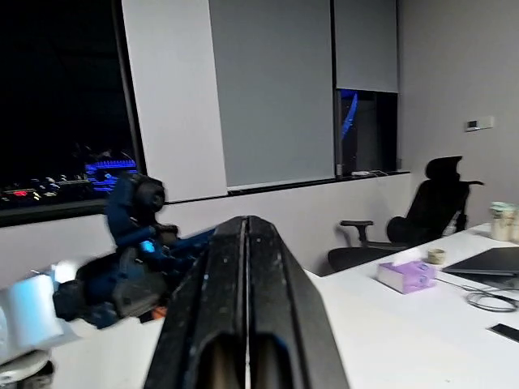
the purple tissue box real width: 7.7 cm
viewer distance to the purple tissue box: 66.3 cm
